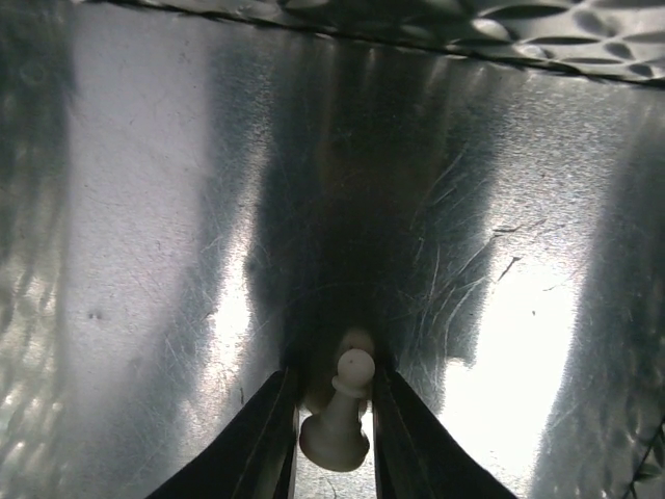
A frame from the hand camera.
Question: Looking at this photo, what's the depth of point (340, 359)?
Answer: Somewhere near 91 millimeters.

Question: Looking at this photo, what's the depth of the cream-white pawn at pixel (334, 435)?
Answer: Somewhere near 88 millimeters.

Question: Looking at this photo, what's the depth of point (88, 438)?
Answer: Somewhere near 108 millimeters.

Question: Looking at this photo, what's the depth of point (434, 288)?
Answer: Somewhere near 88 millimeters.

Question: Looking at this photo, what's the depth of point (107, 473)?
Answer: Somewhere near 111 millimeters.

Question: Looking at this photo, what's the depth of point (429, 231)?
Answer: Somewhere near 84 millimeters.

